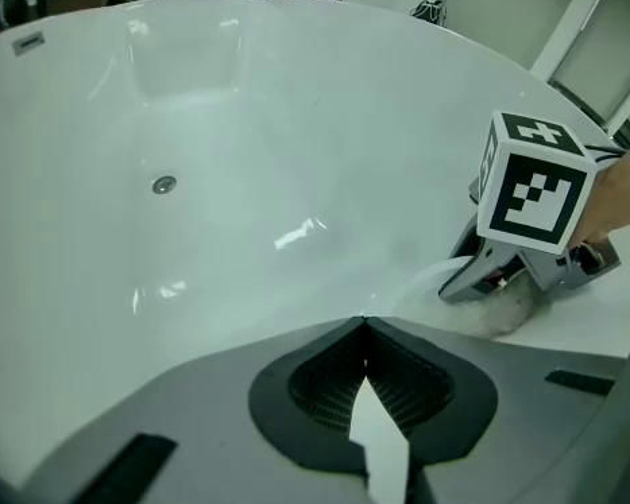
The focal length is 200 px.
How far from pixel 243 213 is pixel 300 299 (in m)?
0.242

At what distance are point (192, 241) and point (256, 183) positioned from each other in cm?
21.7

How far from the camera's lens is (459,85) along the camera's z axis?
0.168 meters

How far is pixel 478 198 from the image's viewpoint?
0.464ft

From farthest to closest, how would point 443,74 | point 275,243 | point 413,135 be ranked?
point 275,243 → point 413,135 → point 443,74

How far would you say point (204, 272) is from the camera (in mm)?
407

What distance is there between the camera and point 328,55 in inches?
12.64

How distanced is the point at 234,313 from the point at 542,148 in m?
0.459

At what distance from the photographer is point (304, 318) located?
387mm

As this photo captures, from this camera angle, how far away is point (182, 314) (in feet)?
1.186

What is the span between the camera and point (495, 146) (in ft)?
0.277

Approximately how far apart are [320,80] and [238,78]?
643 millimetres

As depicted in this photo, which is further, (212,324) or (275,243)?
(275,243)

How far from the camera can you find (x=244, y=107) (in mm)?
704

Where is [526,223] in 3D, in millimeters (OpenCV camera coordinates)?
(140, -14, 90)

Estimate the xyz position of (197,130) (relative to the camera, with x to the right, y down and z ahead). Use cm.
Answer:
(-42.5, -39.8, 60.8)

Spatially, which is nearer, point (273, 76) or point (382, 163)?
point (382, 163)

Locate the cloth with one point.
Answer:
(511,311)
